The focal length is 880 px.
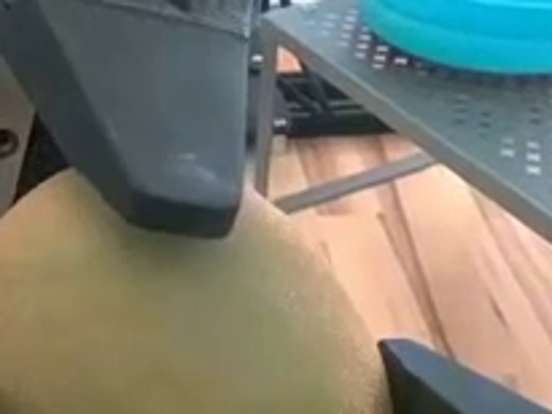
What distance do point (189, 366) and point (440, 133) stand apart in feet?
1.22

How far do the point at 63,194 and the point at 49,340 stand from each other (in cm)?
1.8

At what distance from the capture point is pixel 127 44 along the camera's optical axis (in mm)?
101

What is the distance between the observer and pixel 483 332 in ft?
1.83

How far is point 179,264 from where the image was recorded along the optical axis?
0.09 meters

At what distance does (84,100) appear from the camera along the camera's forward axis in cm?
9.3

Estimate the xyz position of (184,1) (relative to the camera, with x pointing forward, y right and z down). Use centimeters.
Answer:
(12.5, -1.3, -2.9)

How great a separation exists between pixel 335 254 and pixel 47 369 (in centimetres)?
52.6

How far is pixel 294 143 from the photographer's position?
71.3cm

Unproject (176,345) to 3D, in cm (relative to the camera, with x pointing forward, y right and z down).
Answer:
(8.8, -1.0, 1.4)

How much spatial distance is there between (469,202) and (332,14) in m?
0.20

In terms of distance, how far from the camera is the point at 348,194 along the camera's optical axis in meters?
0.66

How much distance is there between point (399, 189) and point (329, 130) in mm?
88

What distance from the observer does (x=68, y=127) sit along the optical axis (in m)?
0.10

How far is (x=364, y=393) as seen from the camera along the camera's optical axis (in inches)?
3.76

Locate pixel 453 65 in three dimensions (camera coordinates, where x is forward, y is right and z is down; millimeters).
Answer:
(484, 90, -74)

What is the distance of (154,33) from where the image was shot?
10.4 centimetres
